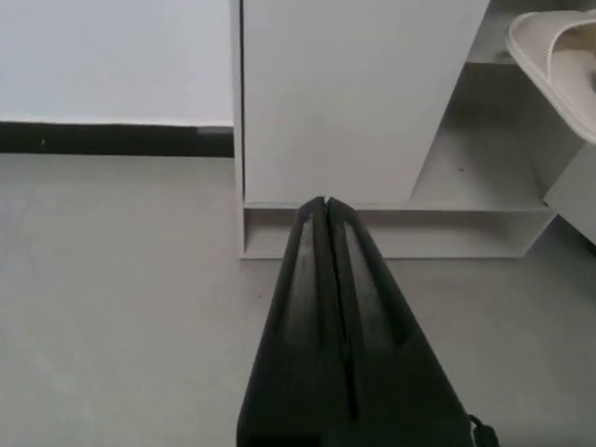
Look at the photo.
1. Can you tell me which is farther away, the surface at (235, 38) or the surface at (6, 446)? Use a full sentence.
Depth comparison of the surface at (235, 38) and the surface at (6, 446): the farther is the surface at (6, 446).
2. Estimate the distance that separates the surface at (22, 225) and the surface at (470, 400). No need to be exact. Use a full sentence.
Going straight from the surface at (22, 225) to the surface at (470, 400) covers 640 mm.
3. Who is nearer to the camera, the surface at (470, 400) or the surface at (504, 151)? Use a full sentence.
Between the surface at (504, 151) and the surface at (470, 400), the nearer to the camera turns out to be the surface at (470, 400).
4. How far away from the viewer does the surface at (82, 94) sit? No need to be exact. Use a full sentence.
The surface at (82, 94) appears at a camera distance of 623 mm.
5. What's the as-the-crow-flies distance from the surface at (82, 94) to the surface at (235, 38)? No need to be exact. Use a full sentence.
The straight-line distance between the surface at (82, 94) and the surface at (235, 38) is 374 mm.
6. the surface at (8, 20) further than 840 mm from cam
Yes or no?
No
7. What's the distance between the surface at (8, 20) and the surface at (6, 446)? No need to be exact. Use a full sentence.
In the real scene, the surface at (8, 20) and the surface at (6, 446) are separated by 510 mm, point to point.
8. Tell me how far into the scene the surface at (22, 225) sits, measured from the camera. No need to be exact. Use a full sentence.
Seen from the camera, the surface at (22, 225) lies at a depth of 602 mm.
